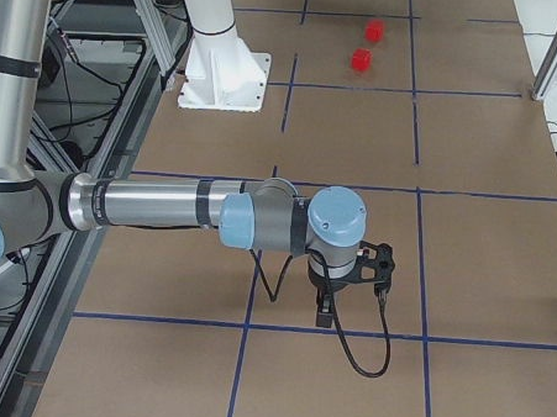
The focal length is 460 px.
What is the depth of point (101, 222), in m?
0.735
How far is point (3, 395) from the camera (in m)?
1.664
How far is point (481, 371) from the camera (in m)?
0.967
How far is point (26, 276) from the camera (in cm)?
187.8
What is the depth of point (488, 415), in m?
0.921
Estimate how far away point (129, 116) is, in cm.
248.2
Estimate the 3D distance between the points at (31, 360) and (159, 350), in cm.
118.9
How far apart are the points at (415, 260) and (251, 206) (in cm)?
62.0
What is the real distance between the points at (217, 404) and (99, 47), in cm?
256.6
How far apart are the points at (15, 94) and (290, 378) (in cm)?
71.2
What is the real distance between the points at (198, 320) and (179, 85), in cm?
78.9
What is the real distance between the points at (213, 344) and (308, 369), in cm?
21.7
